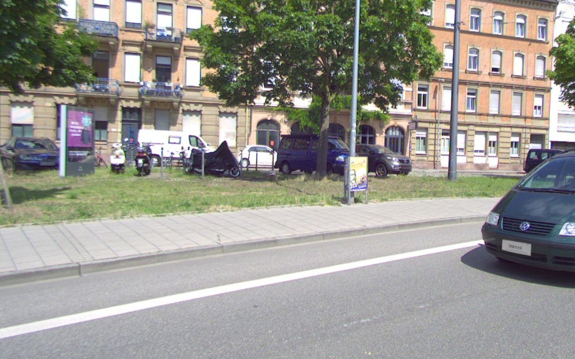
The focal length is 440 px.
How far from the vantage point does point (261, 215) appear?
9582 millimetres

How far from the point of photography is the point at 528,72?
3661cm

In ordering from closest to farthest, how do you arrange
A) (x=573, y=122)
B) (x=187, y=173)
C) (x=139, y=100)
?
(x=187, y=173) < (x=139, y=100) < (x=573, y=122)

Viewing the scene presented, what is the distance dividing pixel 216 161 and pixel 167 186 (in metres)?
3.41

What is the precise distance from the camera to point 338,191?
560 inches

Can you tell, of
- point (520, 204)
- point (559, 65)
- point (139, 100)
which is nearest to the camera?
point (520, 204)

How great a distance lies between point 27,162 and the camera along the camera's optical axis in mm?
17171

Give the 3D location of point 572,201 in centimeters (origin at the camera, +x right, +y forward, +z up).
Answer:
(369, 539, -28)

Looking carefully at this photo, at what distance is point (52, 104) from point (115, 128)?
3.98 meters

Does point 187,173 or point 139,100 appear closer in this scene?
point 187,173

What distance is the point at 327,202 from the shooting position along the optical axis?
37.7 feet

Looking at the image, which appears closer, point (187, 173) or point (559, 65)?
point (187, 173)

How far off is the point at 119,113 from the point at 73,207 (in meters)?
22.4

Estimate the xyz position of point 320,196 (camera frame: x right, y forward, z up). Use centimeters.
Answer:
(92, 1205, -45)

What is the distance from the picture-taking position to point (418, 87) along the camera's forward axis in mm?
39491

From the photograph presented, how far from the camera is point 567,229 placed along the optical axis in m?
5.28

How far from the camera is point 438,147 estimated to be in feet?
115

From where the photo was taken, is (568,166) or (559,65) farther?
(559,65)

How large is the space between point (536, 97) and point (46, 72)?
37.3 metres

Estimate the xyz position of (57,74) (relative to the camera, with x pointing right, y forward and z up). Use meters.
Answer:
(-8.20, 16.38, 3.63)

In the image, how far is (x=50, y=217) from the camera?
8712mm

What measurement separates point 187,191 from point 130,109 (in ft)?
81.0

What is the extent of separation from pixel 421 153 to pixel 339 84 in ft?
63.7
